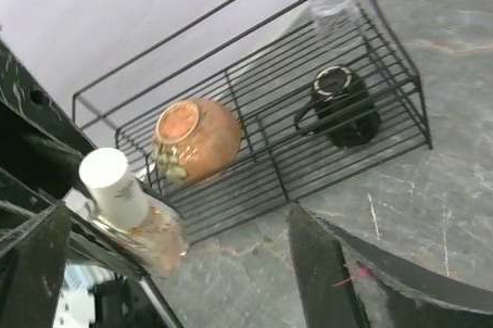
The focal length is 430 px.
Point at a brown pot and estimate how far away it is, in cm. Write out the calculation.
Position in the image: (198, 135)
Endpoints: (153, 143), (241, 135)
Size in the image = sqrt((241 - 153)^2 + (143 - 135)^2) = 88 px
Physical size: about 11.9 cm
Depth = focal length * physical size / size in the image = 430 * 11.9 / 88 = 58.1 cm
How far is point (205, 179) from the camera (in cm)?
57.3
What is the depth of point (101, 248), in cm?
16.9
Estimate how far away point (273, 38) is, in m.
0.859
